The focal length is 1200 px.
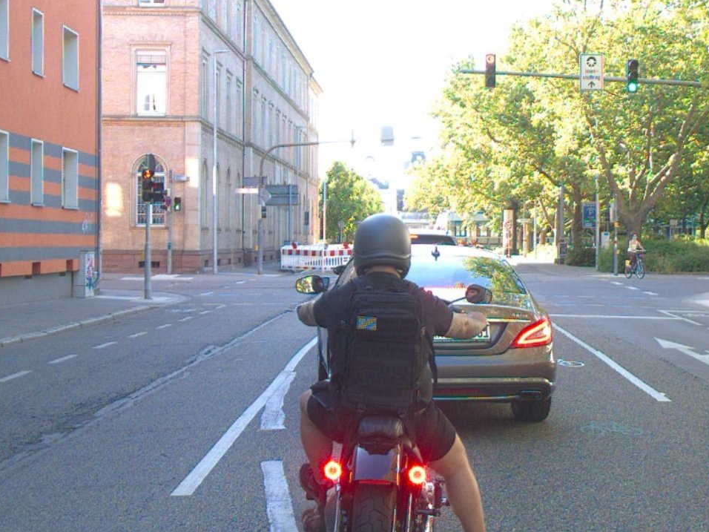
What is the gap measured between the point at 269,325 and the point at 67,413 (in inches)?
433

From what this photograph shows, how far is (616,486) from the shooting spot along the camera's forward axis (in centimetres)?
751

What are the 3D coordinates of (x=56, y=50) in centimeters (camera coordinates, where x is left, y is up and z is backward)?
(684, 475, -2808)

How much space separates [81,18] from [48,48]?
2829 millimetres

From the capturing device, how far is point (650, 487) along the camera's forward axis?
7.44 meters

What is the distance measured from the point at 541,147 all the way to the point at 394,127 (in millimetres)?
19771

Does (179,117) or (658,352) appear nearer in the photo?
(658,352)

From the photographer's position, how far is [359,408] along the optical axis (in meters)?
4.91

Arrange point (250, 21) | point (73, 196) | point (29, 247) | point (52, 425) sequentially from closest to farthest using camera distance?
1. point (52, 425)
2. point (29, 247)
3. point (73, 196)
4. point (250, 21)

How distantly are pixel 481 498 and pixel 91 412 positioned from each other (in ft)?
21.7

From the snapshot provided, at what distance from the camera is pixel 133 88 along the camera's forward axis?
4878 cm

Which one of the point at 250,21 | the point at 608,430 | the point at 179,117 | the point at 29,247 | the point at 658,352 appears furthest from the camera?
the point at 250,21

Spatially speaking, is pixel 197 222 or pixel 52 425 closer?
pixel 52 425

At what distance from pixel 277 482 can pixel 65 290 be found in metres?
22.8

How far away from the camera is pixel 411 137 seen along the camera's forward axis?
169 ft

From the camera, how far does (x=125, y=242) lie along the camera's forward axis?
1926 inches

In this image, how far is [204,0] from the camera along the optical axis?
5070 centimetres

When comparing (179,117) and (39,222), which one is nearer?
(39,222)

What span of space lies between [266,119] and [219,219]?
573 inches

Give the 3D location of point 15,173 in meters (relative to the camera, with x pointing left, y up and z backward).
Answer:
(6.98, 1.83, -25.34)

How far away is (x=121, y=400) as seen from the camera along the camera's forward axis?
1225 cm

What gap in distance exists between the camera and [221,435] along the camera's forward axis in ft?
31.8

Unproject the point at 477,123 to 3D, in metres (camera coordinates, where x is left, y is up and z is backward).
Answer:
(-7.88, 8.73, -76.49)
